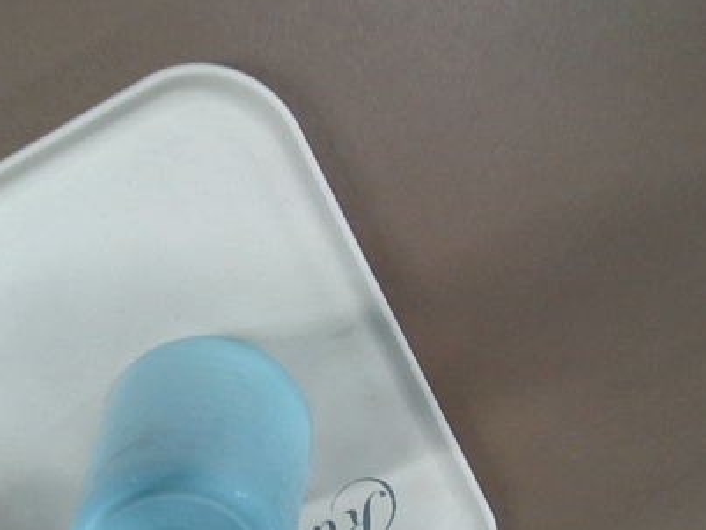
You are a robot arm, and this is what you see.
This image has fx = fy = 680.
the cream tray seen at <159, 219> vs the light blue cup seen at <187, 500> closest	The light blue cup
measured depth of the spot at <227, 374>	207 mm
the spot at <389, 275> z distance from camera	240 mm
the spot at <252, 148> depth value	224 mm
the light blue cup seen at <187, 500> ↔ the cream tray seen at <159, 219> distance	107 mm
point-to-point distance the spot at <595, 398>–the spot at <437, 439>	60 mm
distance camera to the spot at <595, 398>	257 mm
